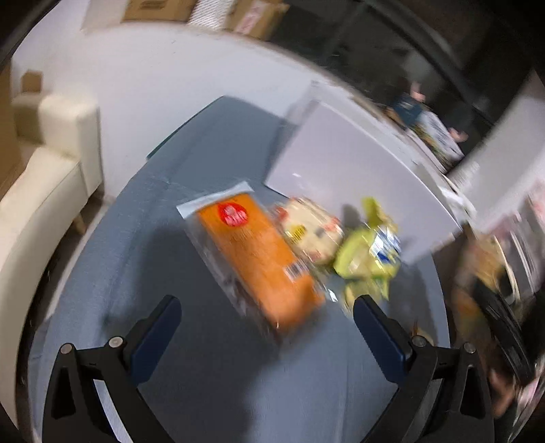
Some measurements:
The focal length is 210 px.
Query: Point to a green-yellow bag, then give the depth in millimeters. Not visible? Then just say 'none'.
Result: 371,249, 185mm
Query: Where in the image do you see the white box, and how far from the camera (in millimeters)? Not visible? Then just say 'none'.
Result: 358,181, 209mm
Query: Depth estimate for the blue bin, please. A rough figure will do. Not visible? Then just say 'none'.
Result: none
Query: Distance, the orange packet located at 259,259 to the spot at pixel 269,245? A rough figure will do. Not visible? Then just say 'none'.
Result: From the orange packet located at 259,259 to the spot at pixel 269,245 it is 16mm.
